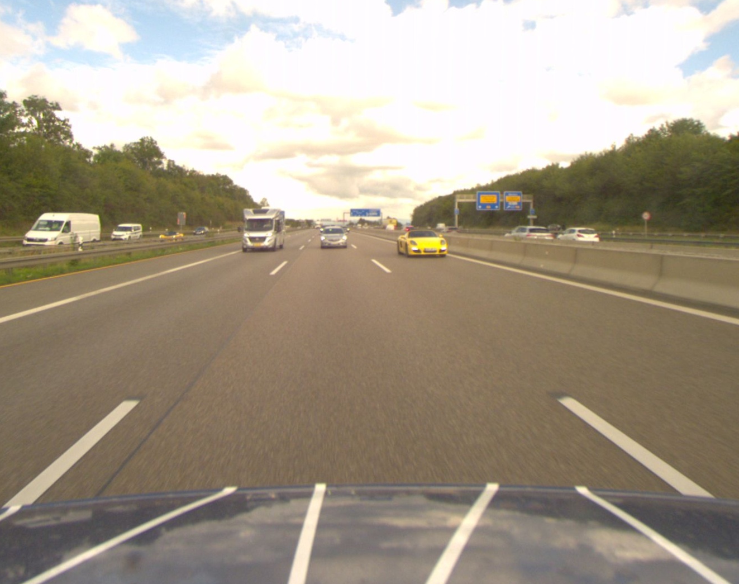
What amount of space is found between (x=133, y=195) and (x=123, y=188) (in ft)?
7.27

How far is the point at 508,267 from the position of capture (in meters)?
18.7

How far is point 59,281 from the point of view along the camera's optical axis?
15.9 meters

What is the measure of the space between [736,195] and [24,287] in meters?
79.3

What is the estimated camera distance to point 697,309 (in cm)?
966

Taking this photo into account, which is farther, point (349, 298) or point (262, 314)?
point (349, 298)

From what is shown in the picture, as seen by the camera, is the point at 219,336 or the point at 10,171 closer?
the point at 219,336

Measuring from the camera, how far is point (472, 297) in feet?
38.1

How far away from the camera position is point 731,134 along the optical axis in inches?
2802

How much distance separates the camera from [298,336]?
304 inches

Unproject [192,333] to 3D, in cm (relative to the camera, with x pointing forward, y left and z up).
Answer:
(794, 285, -65)

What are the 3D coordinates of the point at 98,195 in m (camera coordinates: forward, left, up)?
(55.15, 31.61, 11.07)

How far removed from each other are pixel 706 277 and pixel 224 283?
11.4m

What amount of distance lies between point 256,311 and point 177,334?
228 cm

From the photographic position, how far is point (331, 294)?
12.3 metres

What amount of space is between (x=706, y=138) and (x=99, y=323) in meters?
85.7

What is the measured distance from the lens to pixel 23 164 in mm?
44829

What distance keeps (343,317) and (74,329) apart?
463 centimetres

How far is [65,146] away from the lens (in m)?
55.6

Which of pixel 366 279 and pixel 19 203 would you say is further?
pixel 19 203

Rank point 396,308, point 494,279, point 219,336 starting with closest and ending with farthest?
point 219,336
point 396,308
point 494,279

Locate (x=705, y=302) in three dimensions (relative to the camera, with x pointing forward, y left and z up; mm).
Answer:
(9520, -5733, -116)

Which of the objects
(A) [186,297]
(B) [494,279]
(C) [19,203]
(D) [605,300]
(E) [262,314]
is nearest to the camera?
(E) [262,314]
